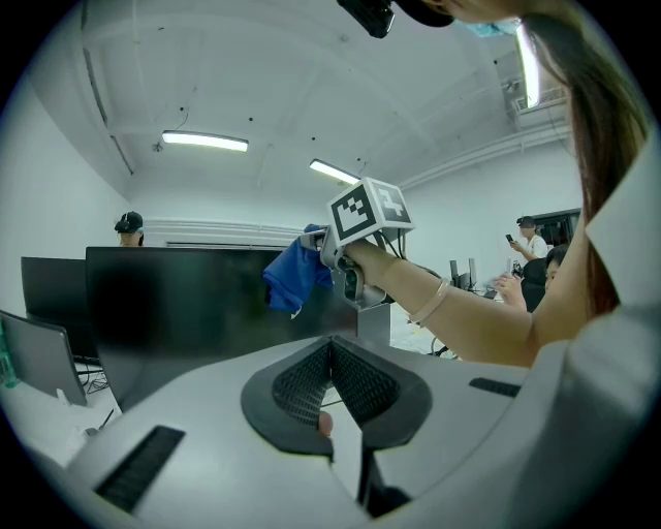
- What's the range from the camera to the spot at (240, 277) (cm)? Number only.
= 26.1
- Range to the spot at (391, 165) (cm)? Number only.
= 290.1
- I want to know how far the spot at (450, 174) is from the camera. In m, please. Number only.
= 2.160
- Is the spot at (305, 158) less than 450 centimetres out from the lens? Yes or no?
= yes
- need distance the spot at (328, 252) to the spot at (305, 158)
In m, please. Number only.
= 3.229
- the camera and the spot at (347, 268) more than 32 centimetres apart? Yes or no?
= no
